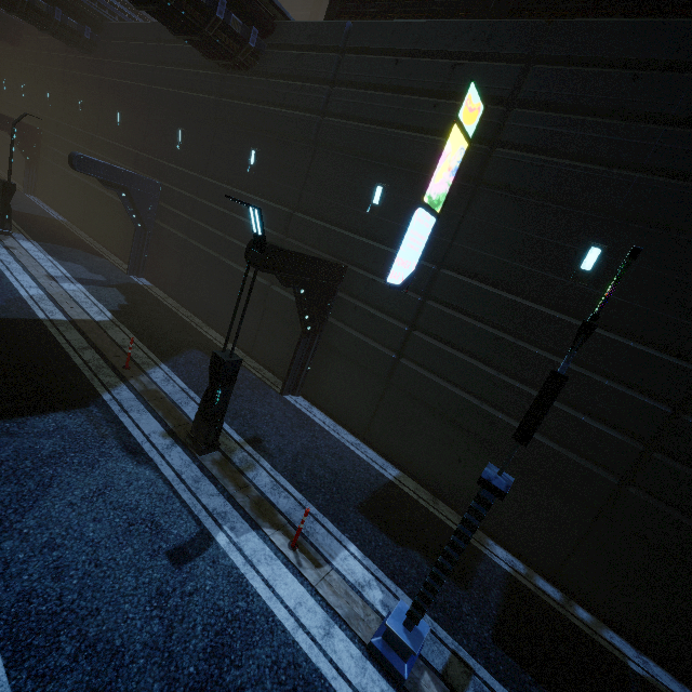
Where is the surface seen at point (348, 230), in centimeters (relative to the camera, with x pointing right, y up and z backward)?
(9, 389, -1168)

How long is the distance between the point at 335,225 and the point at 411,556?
9.98m

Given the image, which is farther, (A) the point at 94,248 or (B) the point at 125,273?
(A) the point at 94,248

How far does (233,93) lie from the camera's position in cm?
1401

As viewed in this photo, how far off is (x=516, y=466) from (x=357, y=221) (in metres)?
8.52

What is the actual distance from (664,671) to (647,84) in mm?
12160

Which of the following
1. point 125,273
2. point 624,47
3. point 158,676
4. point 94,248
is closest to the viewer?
point 158,676

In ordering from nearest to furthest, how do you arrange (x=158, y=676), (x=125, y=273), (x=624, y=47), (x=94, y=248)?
(x=158, y=676) → (x=624, y=47) → (x=125, y=273) → (x=94, y=248)

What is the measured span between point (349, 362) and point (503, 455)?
5.26 metres

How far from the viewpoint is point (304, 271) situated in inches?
384

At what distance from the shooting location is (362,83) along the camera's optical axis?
35.3 feet

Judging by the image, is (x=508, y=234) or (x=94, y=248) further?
(x=94, y=248)

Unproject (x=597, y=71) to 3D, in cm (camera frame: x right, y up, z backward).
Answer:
(545, 595, -751)

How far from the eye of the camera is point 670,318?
7.16 metres

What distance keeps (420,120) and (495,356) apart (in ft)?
22.6

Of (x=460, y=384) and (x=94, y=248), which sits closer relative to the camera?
(x=460, y=384)

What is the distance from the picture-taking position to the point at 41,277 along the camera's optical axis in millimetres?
13797

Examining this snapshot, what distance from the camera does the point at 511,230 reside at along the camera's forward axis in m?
8.73

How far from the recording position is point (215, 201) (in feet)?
48.9

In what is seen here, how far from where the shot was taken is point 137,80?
59.5ft

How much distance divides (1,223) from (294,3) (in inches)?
1213

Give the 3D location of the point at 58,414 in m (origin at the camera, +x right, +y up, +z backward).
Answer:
(-6.33, -1.51, -7.63)

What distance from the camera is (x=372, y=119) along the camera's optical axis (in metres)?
10.6
